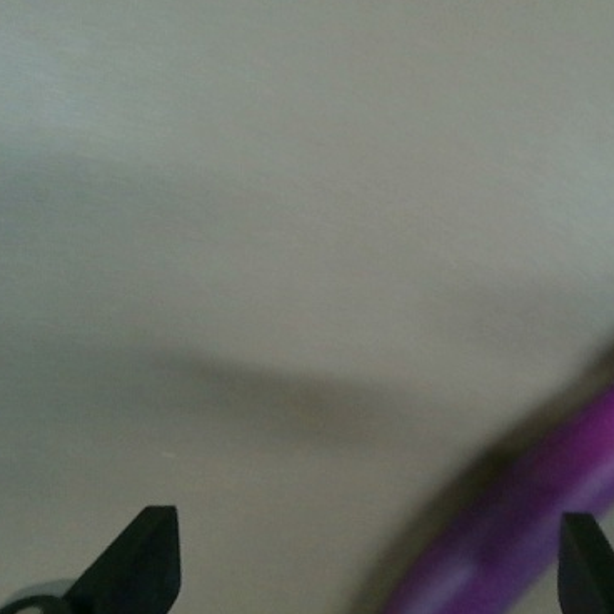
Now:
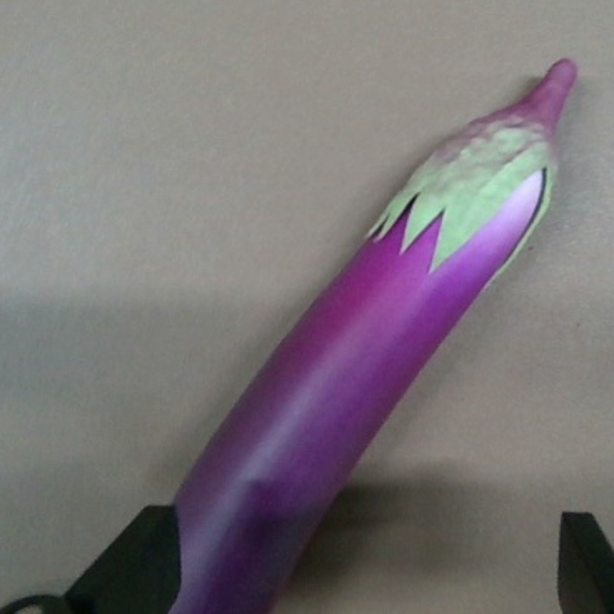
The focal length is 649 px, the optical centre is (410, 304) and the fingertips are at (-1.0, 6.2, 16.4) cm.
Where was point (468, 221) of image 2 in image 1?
out of view
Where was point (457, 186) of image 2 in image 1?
out of view
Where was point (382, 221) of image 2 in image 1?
out of view
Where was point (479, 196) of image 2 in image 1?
out of view
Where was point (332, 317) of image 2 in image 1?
[594, 448]
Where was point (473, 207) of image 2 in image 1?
out of view
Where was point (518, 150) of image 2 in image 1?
out of view
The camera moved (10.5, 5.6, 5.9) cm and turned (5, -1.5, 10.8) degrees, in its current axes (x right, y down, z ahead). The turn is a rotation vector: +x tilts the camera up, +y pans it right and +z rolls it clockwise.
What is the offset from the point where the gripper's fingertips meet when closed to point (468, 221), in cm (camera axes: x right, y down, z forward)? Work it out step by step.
Same point in image 1: out of view, so can't triangulate
Estimated depth ≈ 17.1 cm
Right of the camera = (x − centre x) × depth / focal length = (468 − 410) × 17.1 / 649 = 1.5 cm
Down from the camera = (y − centre y) × depth / focal length = (221 − 304) × 17.1 / 649 = -2.2 cm
From the fingertips = (right, down, depth) − fingertips = (1.5, -2.2, 17.1) − (-1.0, 6.2, 16.4) = (2.5, -8.4, 0.7) cm
If I closed now, would that point be between the fingertips? no
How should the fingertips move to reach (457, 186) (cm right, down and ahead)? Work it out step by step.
Same point in image 1: out of view, so can't triangulate
Estimated depth ≈ 17.2 cm
Right of the camera = (x − centre x) × depth / focal length = (457 − 410) × 17.2 / 649 = 1.2 cm
Down from the camera = (y − centre y) × depth / focal length = (186 − 304) × 17.2 / 649 = -3.1 cm
From the fingertips = (right, down, depth) − fingertips = (1.2, -3.1, 17.2) − (-1.0, 6.2, 16.4) = (2.2, -9.3, 0.8) cm
If I closed now, would that point be between the fingertips? no
